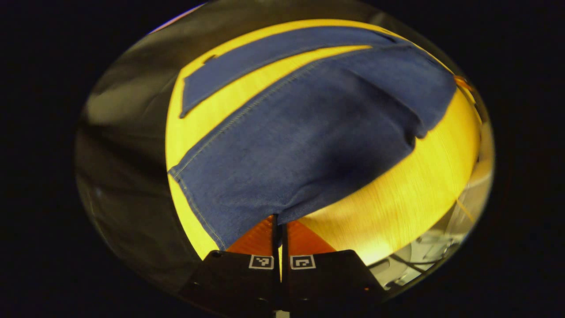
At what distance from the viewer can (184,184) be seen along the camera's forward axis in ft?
0.559

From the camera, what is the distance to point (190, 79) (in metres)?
0.227

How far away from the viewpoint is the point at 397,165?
0.110 m

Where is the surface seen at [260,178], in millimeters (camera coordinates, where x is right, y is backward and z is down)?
(-23, -141, 19)

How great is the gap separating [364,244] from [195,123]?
29.6cm

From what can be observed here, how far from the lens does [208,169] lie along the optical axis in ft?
0.530

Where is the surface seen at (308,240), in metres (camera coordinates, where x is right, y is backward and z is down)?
(0.019, -0.084, 0.064)

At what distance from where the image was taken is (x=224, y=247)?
13.8 centimetres

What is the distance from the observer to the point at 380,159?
114 mm

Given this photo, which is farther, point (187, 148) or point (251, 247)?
point (187, 148)

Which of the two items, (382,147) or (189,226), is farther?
(189,226)

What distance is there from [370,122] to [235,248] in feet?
0.569

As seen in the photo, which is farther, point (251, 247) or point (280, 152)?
point (280, 152)

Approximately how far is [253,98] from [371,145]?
0.152 meters

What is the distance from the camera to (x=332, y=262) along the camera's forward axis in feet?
0.173

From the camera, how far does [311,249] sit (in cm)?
7.3

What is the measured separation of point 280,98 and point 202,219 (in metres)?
0.204

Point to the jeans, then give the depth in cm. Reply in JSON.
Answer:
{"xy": [309, 132], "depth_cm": 13.8}
